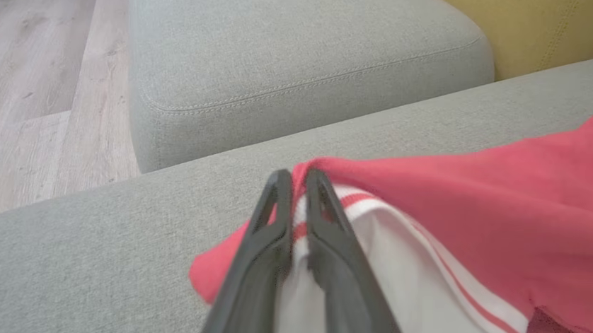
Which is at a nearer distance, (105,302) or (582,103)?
(105,302)

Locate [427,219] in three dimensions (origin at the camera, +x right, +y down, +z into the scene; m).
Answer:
(0.047, 0.019, 0.126)

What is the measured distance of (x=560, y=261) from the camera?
0.14 metres

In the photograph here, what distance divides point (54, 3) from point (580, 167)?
2132 mm

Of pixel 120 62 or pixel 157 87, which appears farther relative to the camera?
pixel 120 62

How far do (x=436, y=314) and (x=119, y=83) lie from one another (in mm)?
1186

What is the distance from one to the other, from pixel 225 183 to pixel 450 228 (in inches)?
7.59

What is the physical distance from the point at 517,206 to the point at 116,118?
3.372 ft

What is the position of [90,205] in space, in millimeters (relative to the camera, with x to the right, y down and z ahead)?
(-167, 32, 280)

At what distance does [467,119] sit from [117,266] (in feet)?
1.02

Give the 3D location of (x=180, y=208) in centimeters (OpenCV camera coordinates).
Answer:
(-8.8, 3.2, 26.4)

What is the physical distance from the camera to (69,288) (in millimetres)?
221

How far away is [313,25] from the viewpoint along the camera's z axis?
496 mm

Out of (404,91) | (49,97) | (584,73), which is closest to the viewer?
(584,73)

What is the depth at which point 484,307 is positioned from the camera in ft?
0.42

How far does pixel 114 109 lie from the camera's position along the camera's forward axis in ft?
3.25

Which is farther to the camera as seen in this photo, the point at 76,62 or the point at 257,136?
the point at 76,62

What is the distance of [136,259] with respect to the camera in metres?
0.23

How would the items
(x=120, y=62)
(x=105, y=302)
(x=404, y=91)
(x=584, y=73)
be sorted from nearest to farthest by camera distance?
(x=105, y=302)
(x=584, y=73)
(x=404, y=91)
(x=120, y=62)

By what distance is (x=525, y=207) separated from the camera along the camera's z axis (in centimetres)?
13.3

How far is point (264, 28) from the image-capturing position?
0.49 meters

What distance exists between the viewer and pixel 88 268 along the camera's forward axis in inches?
9.11

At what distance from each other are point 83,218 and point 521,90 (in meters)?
0.42
